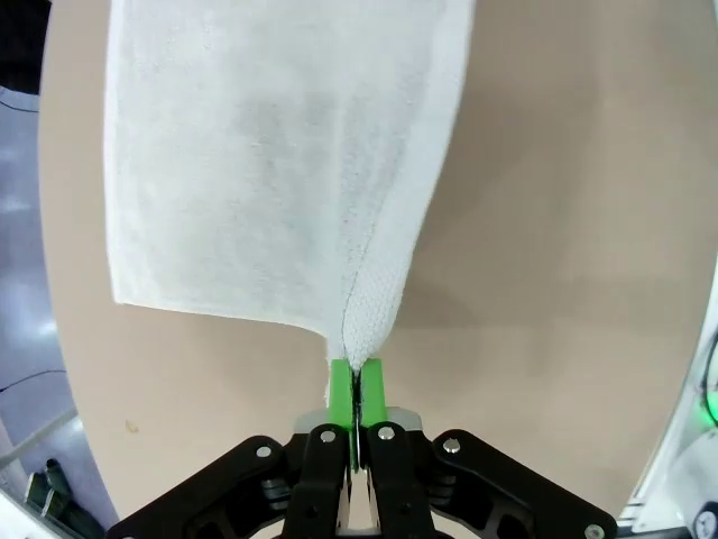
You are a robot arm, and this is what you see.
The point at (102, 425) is 0.0 centimetres above the work surface.
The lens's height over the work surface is 25.2 centimetres.
